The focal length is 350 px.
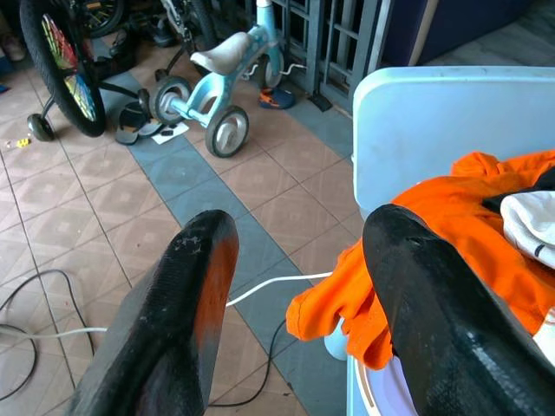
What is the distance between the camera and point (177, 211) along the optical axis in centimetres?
105.6

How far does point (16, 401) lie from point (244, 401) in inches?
19.76

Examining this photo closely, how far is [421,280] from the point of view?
0.066 meters

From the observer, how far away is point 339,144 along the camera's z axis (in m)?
1.200

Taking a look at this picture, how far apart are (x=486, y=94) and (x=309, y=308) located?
0.868 feet

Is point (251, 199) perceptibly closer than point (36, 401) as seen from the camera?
No

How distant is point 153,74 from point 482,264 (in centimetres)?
153.8

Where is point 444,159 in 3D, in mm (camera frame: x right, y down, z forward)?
(181, -52, 384)

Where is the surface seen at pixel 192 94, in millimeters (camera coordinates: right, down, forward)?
(-296, -383, 1187)

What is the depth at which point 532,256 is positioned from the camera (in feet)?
0.653

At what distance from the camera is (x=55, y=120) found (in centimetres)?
131.6

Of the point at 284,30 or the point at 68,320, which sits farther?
the point at 284,30

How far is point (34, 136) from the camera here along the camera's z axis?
126.5cm

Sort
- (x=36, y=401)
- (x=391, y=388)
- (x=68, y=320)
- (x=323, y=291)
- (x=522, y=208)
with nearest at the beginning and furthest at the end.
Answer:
1. (x=522, y=208)
2. (x=391, y=388)
3. (x=323, y=291)
4. (x=36, y=401)
5. (x=68, y=320)

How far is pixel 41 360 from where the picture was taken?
2.682 feet

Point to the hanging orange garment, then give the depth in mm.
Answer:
[354,290], 285 mm

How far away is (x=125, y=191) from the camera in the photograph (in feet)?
3.620
